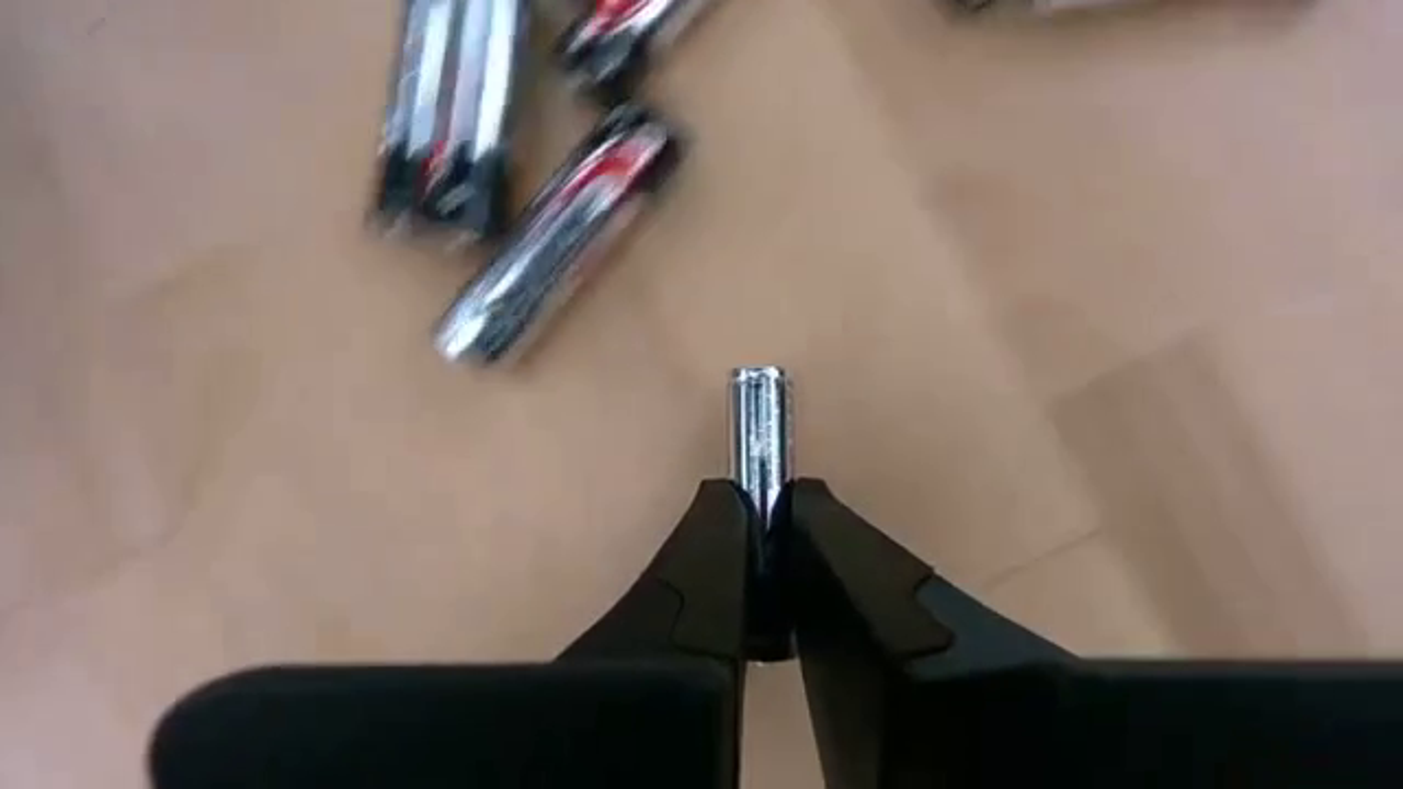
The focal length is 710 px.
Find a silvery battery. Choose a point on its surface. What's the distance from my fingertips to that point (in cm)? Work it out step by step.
Where the fingertips would meet: pixel (772, 525), depth ~ 11.0 cm
Silvery battery: pixel (625, 156), depth ~ 11.4 cm
Ahead = object depth - fingertip depth = 11.4 - 11.0 = 0.4 cm
Right of the fingertips ~ -2.3 cm
Down from the fingertips ~ -5.8 cm
Straight-line distance = sqrt(ahead**2 + right**2 + down**2) = sqrt(0.4**2 + (-2.3)**2 + (-5.8)**2) = 6.3 cm
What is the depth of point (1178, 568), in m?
0.10
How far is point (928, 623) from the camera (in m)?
0.07
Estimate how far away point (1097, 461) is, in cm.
10.4
